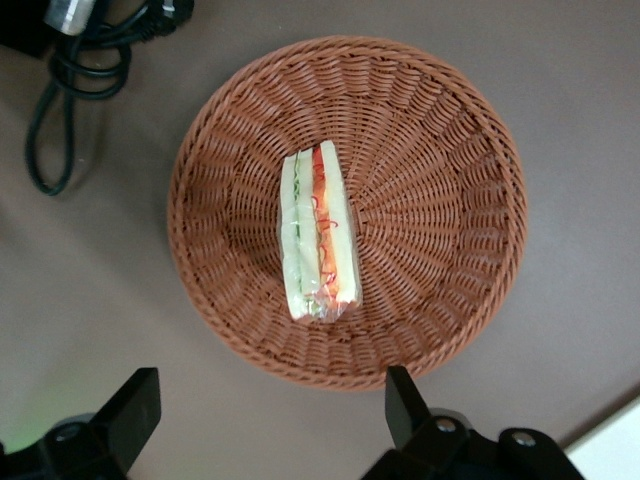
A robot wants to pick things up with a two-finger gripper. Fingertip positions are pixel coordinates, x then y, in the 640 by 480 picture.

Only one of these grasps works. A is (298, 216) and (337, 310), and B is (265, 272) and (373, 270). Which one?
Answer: B

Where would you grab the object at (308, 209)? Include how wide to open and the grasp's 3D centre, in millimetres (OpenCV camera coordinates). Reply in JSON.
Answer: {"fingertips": [[267, 268], [370, 260]], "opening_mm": 75, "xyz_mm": [-3, 14, 280]}

